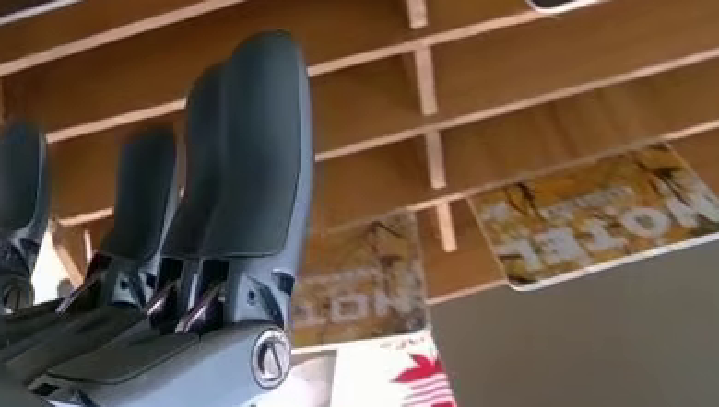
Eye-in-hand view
i need the depth for point (576, 81)
Round it. 8 in.
Need the farther of point (461, 76) and point (128, 105) from the camera. That would be point (461, 76).
Checking: how far is point (520, 203) from point (128, 105)? Round it. Estimated: 4 in.
Point (589, 354) and point (520, 203): which is further from the camera? It would be point (589, 354).
point (627, 98) or point (166, 52) nearer to camera It looks like point (166, 52) is nearer.
In the actual world, point (166, 52) is how far from point (627, 98)? Round it. Straight line: 5 in.
